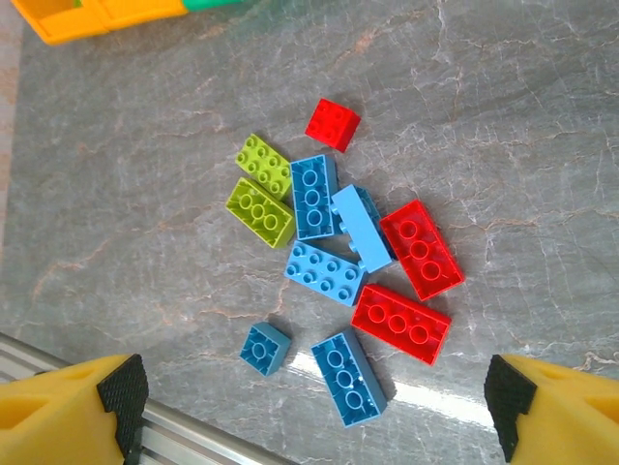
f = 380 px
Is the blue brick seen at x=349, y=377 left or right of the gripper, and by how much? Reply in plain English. With respect to the gripper tips, the lateral displacement of the blue brick seen at x=349, y=377 is 1.1 inches right.
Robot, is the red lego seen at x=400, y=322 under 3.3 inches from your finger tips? No
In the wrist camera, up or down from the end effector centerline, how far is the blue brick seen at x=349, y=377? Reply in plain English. To line the gripper up with the blue brick seen at x=349, y=377 in its own frame, it must move 6.1 inches down.
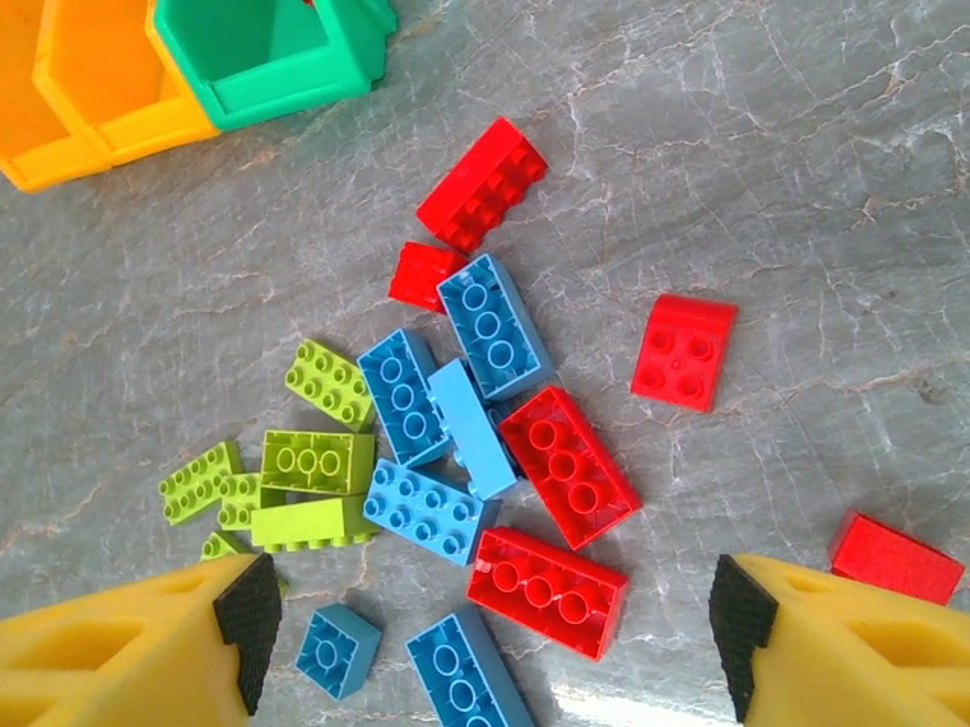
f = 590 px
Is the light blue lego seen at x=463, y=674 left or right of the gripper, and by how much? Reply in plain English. With respect to the gripper tips, the lateral displacement of the light blue lego seen at x=463, y=674 is 0.5 inches left.
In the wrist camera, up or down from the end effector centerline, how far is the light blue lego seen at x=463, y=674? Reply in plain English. To line the gripper up with the light blue lego seen at x=463, y=674 in its own frame, it must move 6.9 inches down.
